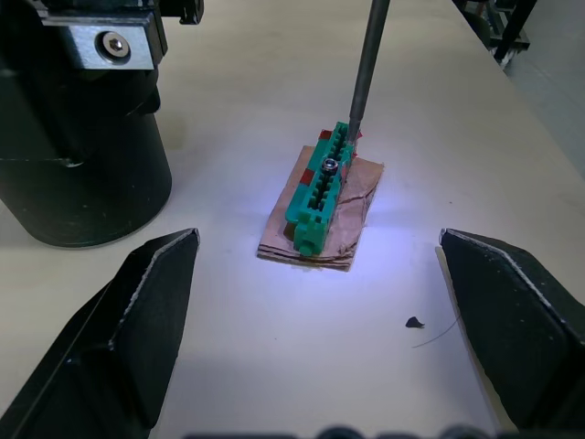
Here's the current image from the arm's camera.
Planning a pinch grasp on the small green terminal-like block seen at 312,208: how wide is it, in meters? Reply in plain English. Answer: 0.012 m or so.
For this image, determine the depth of the small green terminal-like block seen at 312,208. In meters, please. Reply in plain English. Answer: That's 0.096 m.
If you stretched a string from the small green terminal-like block seen at 312,208 straight to the thin metal shaft seen at 364,87, how long would it be, in meters? Reply in plain English. Answer: ~0.033 m
